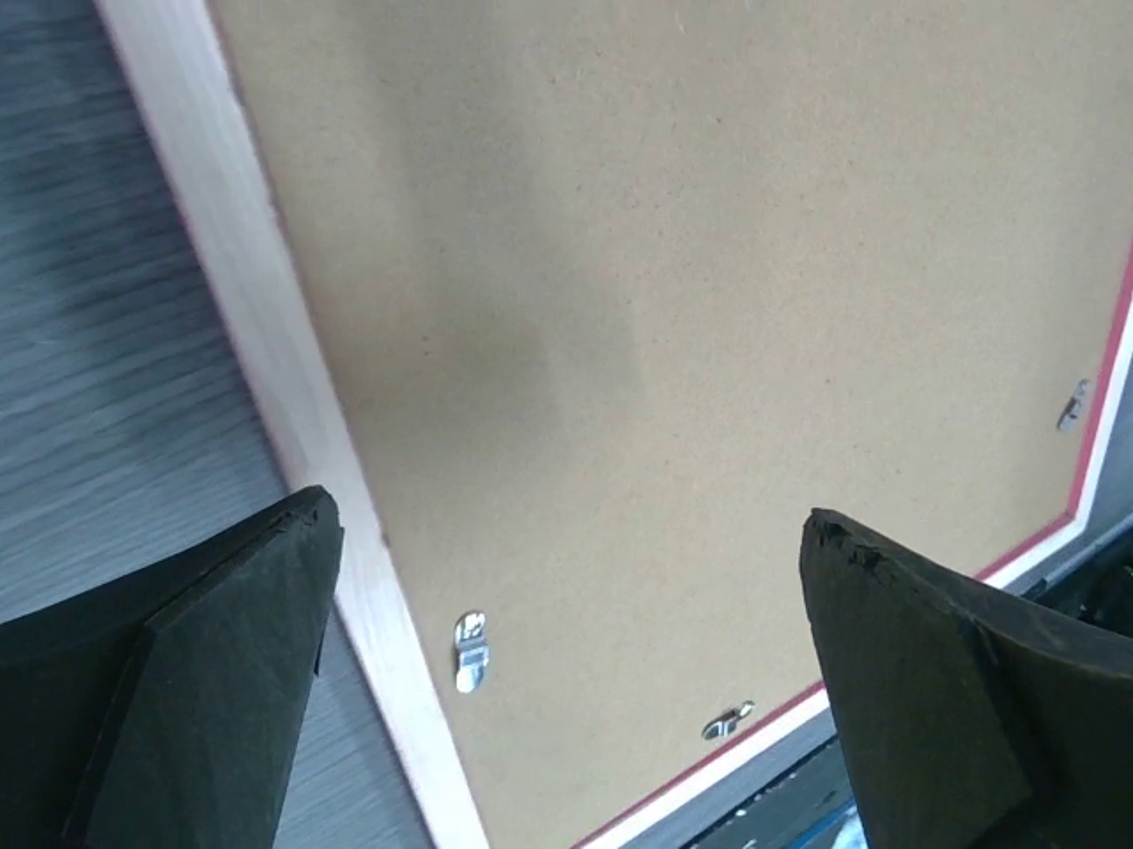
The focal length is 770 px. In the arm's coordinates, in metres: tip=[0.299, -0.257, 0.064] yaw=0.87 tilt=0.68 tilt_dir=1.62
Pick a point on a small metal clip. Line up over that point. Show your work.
Small metal clip: pixel (470, 644)
Going straight down, the gripper lands at: (473, 432)
Gap right in the picture ≈ -0.005 m
Gap up in the picture ≈ -0.065 m
Picture right, in the arm's axes = (cos(yaw), sin(yaw)) = (cos(0.87), sin(0.87)) = (0.645, 0.764)
Picture up, in the arm's axes = (-sin(yaw), cos(yaw)) = (-0.764, 0.645)
Move = gap right × picture right + gap up × picture up = -0.005 × (0.645, 0.764) + (-0.065) × (-0.764, 0.645) = (0.046, -0.046) m
New position = tip + move = (0.299, -0.257) + (0.046, -0.046) = (0.345, -0.303) m
Distance to move = √(0.046² + (-0.046)²) = 0.065 m
Lined up to begin with (within 0.02 m)? 0.065 ≥ 0.02, so no
